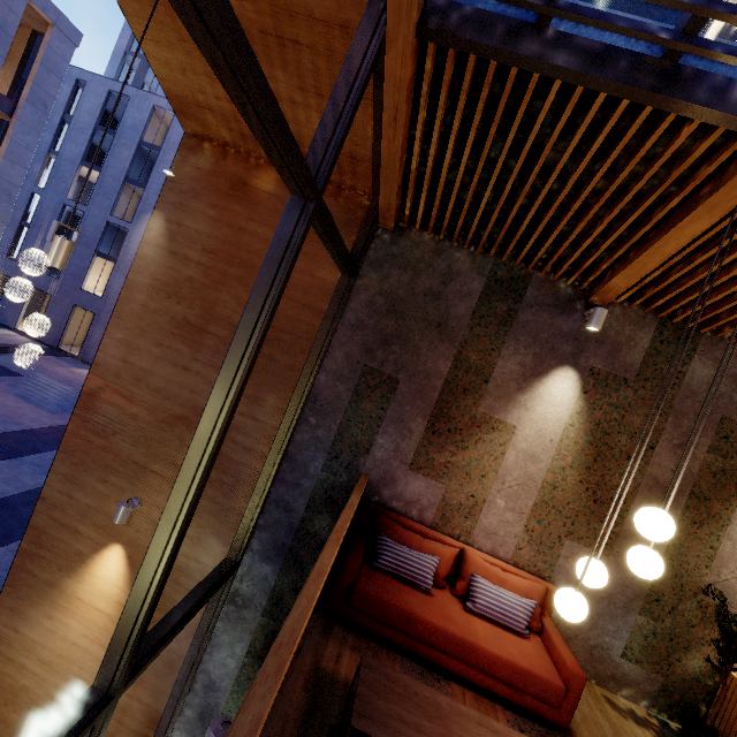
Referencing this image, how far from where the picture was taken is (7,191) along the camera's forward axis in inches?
598

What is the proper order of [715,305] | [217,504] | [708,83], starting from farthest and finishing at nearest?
[217,504] > [715,305] > [708,83]

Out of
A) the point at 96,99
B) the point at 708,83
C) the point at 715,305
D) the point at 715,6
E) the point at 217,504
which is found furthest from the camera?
the point at 96,99

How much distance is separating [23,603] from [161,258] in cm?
511

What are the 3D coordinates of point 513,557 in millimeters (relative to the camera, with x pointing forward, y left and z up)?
(4371, -1714, -2247)

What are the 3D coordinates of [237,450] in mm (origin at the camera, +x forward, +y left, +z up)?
(4797, 1701, -1072)

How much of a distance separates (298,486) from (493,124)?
4.34 m

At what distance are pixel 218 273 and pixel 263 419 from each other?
80.2 inches

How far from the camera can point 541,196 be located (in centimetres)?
349

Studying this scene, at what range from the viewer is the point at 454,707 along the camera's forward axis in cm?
271

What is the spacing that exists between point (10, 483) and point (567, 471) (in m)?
16.2

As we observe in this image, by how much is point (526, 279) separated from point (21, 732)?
8979 millimetres

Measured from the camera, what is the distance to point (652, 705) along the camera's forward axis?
415 centimetres

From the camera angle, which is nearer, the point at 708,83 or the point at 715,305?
the point at 708,83

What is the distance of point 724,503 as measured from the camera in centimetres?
414

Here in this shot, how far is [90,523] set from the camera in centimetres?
499

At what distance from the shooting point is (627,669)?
4.19m

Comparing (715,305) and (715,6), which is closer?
(715,6)

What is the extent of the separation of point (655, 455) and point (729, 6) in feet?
12.9

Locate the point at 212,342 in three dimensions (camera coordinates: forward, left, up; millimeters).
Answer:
(4887, 2069, 344)

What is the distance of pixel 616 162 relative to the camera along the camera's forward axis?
3.14 metres

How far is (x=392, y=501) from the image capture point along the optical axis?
455 cm

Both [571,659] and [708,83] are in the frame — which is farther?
[571,659]
